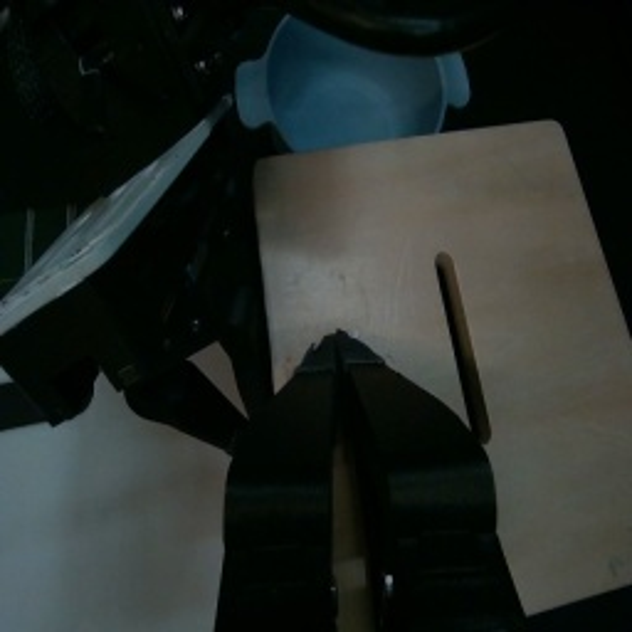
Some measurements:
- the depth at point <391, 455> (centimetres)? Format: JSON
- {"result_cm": 7.7}
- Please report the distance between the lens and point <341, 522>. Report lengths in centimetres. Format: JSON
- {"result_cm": 11.9}
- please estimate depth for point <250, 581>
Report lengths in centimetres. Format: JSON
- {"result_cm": 6.8}
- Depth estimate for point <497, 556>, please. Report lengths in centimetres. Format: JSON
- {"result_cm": 7.0}
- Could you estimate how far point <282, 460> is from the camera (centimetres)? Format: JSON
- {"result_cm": 7.6}
